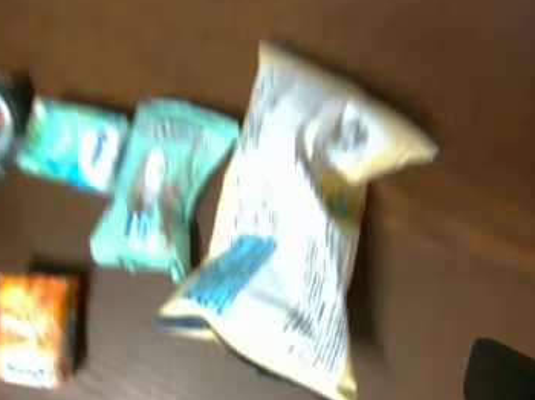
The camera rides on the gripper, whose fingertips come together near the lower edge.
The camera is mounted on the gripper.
(1) Ignoring left-right and up-down, how far ahead of the fingers along the gripper's axis is the crinkled packet located at [259, 301]? (Unit: centimetres)
Solution: 15.6
(2) sideways offset the crinkled packet located at [259, 301] vs gripper
(Unit: centimetres) Positive means right.
Solution: +3.4
